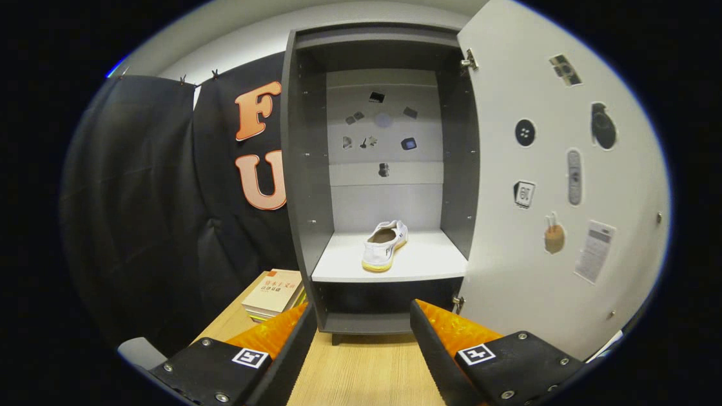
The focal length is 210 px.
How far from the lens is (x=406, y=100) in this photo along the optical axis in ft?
1.836

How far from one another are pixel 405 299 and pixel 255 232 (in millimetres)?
732

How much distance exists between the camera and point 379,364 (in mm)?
395

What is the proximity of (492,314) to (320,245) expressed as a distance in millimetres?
393

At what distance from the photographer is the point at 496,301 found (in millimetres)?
240

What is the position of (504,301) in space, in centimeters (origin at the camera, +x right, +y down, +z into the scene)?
(20.7, 15.7, 21.9)

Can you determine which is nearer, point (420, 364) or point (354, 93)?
point (420, 364)

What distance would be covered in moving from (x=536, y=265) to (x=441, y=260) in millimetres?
256

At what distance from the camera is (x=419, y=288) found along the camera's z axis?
581mm

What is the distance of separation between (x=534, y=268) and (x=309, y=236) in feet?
1.280

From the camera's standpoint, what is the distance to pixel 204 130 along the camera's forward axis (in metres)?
0.795

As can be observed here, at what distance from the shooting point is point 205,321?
0.708 metres

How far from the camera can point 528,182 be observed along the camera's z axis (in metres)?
0.196

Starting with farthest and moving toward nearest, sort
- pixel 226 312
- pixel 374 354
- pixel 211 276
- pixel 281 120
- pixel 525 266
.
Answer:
1. pixel 211 276
2. pixel 226 312
3. pixel 374 354
4. pixel 281 120
5. pixel 525 266

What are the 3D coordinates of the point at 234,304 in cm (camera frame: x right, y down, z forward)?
(-50.3, 44.4, 62.6)

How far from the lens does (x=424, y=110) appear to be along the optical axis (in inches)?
22.03

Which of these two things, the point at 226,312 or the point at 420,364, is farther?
the point at 226,312

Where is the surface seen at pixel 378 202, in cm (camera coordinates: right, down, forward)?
(5.1, -0.1, 62.5)

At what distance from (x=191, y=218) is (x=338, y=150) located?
0.822 m

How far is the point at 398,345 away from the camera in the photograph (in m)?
0.459

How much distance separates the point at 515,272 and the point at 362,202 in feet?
1.558

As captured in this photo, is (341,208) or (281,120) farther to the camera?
(341,208)

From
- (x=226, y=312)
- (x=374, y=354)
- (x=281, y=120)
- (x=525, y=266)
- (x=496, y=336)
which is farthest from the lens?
(x=226, y=312)
